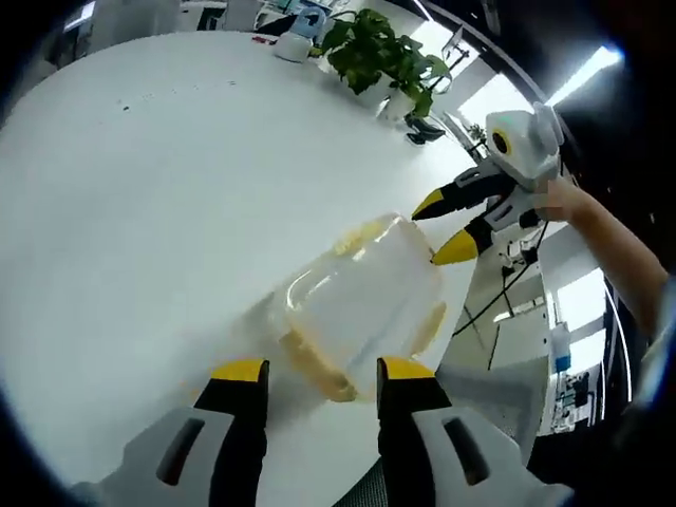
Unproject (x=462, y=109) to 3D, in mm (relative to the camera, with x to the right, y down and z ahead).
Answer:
(2608, -2952, 3223)

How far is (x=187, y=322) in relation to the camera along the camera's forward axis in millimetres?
151

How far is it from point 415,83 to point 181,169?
58.4cm

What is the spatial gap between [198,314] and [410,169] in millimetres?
504

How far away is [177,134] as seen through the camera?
8.21 inches

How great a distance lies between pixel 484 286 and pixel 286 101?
2718 millimetres

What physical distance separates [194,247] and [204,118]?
0.209 metres

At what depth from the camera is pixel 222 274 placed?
0.185 meters

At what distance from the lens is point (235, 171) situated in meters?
0.234

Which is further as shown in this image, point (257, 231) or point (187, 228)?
point (257, 231)

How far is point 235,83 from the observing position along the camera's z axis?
12.07 inches

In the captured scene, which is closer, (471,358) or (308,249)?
(308,249)

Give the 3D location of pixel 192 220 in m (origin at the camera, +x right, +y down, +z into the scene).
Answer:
(-0.137, -0.035, 0.187)

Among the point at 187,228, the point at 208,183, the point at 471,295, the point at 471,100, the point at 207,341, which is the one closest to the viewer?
the point at 207,341

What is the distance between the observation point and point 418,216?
25.4 centimetres

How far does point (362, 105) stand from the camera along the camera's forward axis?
20.88 inches

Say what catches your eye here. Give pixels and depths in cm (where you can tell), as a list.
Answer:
- white table (148,190): 16.8 cm
- container (360,306)

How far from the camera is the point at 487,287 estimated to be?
2250 mm
